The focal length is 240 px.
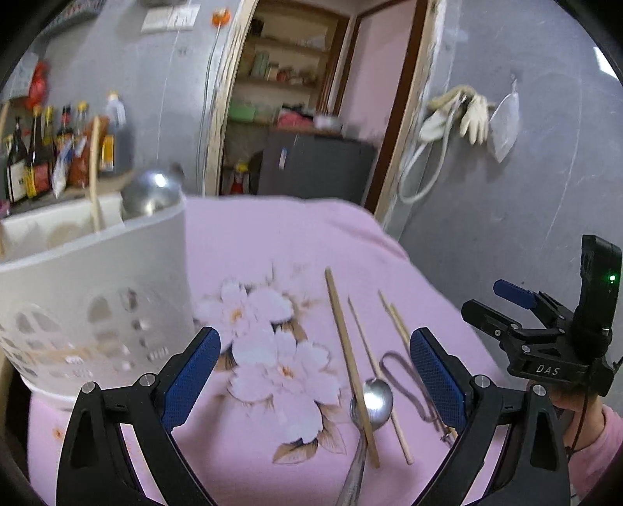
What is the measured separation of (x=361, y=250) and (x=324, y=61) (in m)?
2.02

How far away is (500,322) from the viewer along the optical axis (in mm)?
129

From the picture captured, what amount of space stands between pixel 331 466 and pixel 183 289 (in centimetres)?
14.6

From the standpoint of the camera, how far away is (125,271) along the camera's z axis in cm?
8.0

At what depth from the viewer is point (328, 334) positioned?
0.22 meters

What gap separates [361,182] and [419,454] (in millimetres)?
1348

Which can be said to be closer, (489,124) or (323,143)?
(489,124)

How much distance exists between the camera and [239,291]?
238mm

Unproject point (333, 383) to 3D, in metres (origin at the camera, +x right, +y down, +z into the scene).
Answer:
(0.016, 0.097, 0.175)

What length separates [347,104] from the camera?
1.50 m

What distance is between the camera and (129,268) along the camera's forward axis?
0.08 meters

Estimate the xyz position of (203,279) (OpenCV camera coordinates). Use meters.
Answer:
(-0.118, 0.018, 0.239)

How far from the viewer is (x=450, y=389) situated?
0.06 meters

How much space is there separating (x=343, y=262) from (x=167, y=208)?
0.843 feet

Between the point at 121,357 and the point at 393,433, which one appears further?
the point at 393,433

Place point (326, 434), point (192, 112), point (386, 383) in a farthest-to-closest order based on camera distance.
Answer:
point (192, 112), point (386, 383), point (326, 434)

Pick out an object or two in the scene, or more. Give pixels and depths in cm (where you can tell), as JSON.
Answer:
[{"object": "thick chopstick", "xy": [350, 357], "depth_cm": 20.2}, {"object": "ladle bowl", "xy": [152, 191], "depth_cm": 10.8}, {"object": "pink flowered cloth", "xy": [272, 241], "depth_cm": 33.5}, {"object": "metal spoon", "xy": [371, 396], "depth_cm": 15.7}, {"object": "wooden stick", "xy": [94, 182]}]

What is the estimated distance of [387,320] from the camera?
252 millimetres
